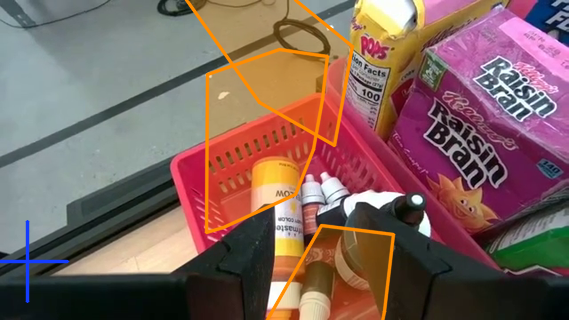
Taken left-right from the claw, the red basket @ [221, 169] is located 5.5 centimetres left.
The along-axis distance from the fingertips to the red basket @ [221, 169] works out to 8.9 centimetres.
